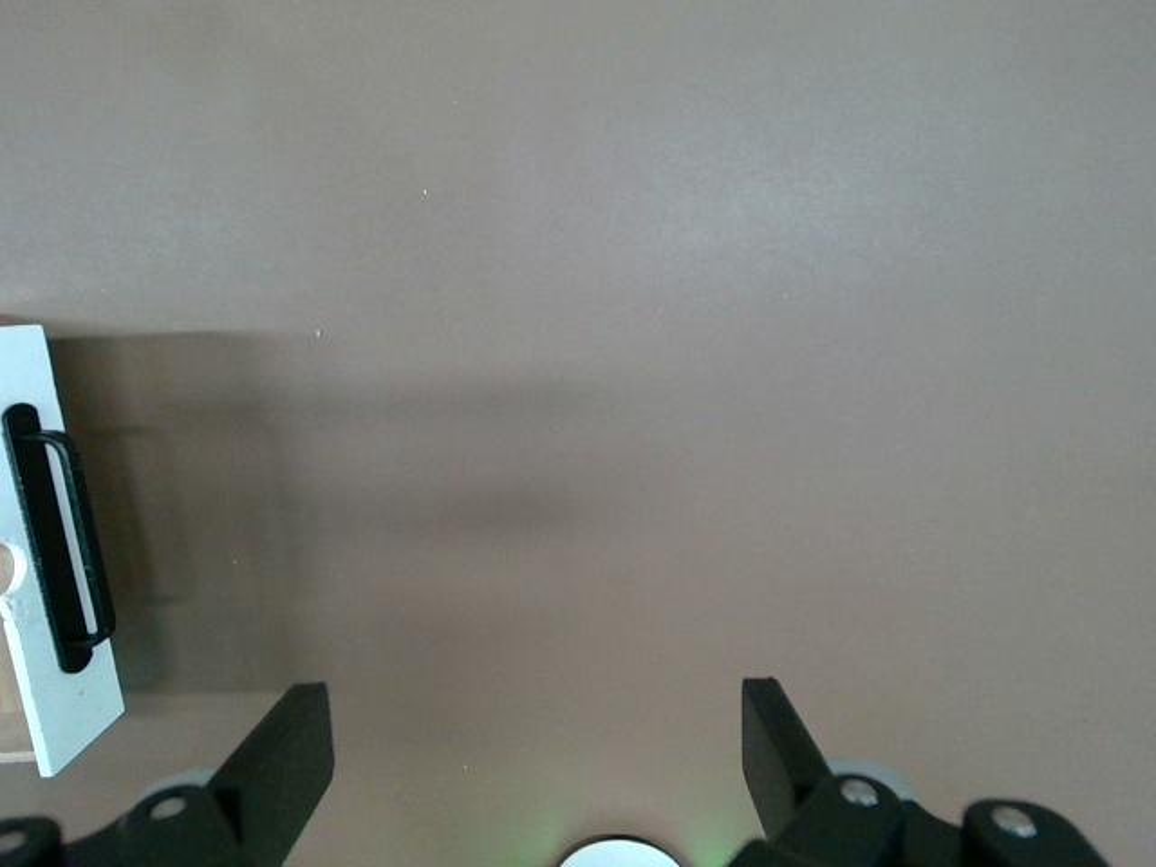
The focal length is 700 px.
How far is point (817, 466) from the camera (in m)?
0.608
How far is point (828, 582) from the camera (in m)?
0.630
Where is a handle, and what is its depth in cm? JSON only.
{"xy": [26, 438], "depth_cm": 48.2}
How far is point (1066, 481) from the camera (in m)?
0.595
